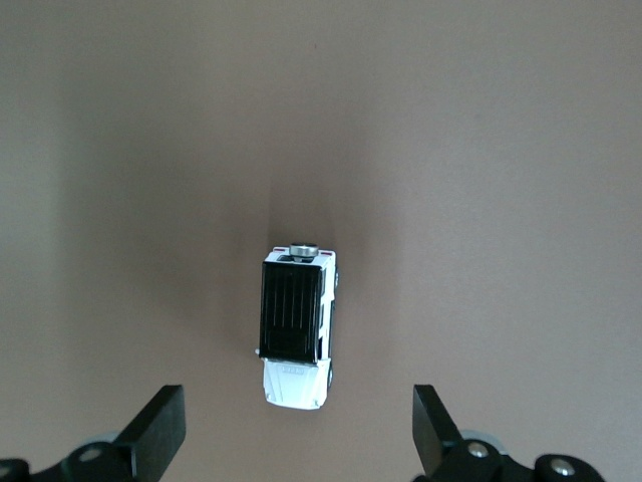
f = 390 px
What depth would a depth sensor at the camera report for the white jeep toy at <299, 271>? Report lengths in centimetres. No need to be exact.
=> Measured from the camera, the white jeep toy at <299, 271> is 27 cm away.
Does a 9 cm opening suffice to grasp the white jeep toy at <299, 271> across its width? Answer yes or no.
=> Yes.
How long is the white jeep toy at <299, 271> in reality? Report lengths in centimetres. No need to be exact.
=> The physical length of the white jeep toy at <299, 271> comes to roughly 13 cm.
